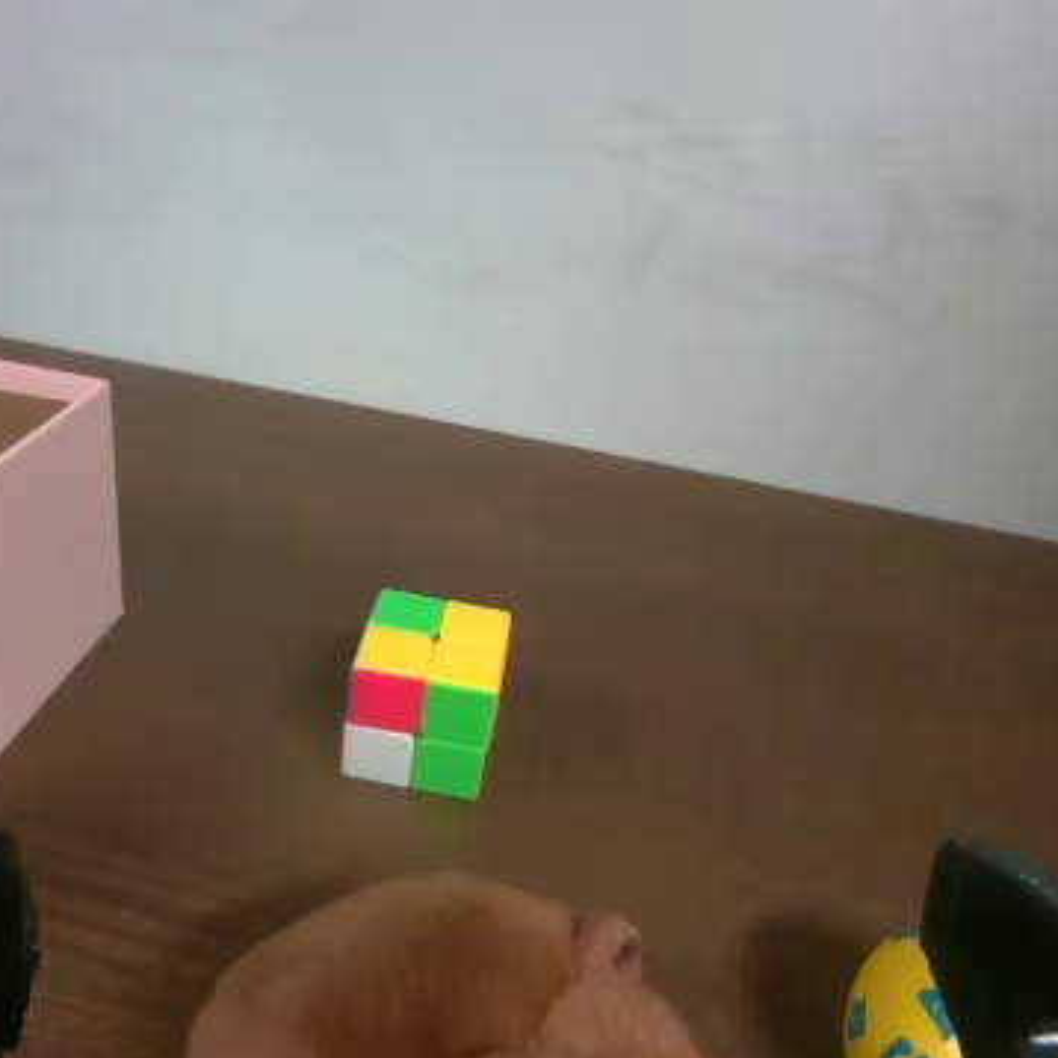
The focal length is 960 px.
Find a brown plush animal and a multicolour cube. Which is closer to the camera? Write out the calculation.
Brown plush animal: pixel (444, 970), depth ~ 21.3 cm
Multicolour cube: pixel (429, 660), depth ~ 32.7 cm
Depths: 21.3 < 32.7
Closer: brown plush animal
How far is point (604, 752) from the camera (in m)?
0.374
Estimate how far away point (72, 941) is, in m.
0.271
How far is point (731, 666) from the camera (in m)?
0.438
